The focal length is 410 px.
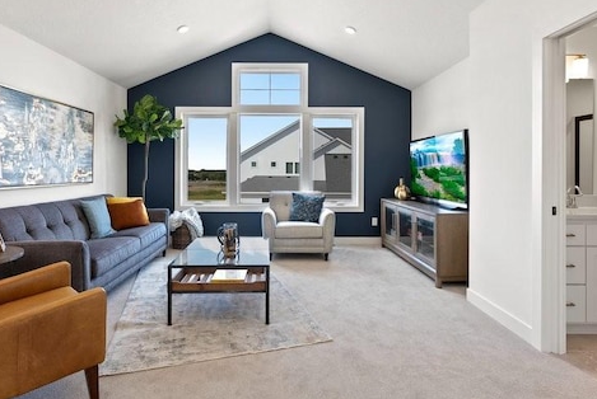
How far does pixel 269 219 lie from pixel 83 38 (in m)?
2.82

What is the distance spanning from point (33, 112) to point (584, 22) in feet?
14.0

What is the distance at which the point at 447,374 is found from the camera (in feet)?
7.65

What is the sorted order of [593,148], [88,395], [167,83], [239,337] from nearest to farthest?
[88,395] < [239,337] < [593,148] < [167,83]

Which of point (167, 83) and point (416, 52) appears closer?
point (416, 52)

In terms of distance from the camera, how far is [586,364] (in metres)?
2.53

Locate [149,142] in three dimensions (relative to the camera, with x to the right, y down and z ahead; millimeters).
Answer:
(-2186, -833, 5853)

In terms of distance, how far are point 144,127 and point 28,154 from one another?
75.6 inches

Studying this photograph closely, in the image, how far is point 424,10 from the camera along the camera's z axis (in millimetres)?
3819

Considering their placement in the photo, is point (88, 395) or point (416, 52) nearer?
point (88, 395)

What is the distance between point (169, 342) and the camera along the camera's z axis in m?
2.63

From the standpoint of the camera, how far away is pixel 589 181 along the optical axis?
3.56m

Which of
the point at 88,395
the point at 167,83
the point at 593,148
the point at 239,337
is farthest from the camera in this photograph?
the point at 167,83

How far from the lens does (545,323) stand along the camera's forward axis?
267 cm

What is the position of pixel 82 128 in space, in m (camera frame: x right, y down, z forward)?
(-2.51, -0.82, 4.57)

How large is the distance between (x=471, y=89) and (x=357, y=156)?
2.76 m

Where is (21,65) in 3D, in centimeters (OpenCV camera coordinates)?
(-248, -120, 348)

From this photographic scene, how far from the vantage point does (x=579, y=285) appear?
2.89 metres

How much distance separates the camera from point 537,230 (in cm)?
268

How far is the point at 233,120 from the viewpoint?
603cm

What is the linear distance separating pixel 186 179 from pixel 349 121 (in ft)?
8.59

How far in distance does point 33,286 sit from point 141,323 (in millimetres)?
891

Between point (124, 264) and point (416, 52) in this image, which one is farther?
point (416, 52)
